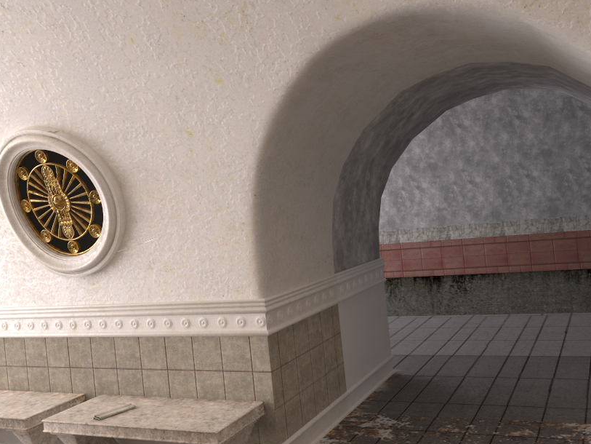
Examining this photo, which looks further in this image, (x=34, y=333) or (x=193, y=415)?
(x=34, y=333)

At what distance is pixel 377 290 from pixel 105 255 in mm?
2860

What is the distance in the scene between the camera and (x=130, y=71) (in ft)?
14.1

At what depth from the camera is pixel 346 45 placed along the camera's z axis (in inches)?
150

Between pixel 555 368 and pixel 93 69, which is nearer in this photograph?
pixel 93 69

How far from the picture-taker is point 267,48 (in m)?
3.86

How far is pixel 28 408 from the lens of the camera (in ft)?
16.6

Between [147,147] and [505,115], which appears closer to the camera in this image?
[147,147]

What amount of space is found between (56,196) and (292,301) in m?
2.04

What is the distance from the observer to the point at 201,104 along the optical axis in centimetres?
426

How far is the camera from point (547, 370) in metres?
6.34

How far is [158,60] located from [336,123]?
1.47m

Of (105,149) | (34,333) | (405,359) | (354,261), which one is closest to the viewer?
(105,149)

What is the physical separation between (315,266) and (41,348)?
2.43 metres

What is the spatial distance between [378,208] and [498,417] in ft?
8.08

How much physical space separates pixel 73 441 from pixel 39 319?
4.07ft

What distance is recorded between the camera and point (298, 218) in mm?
5074

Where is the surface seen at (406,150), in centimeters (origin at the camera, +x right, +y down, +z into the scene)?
(207, -133, 1194)

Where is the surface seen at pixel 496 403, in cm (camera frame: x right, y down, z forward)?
(173, 156, 555)

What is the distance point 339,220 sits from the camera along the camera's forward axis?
583 centimetres

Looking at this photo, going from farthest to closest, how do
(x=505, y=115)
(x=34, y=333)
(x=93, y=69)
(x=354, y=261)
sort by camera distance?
(x=505, y=115)
(x=354, y=261)
(x=34, y=333)
(x=93, y=69)

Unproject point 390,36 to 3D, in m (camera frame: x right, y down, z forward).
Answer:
(0.58, -1.13, 3.90)

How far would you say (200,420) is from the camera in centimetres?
433
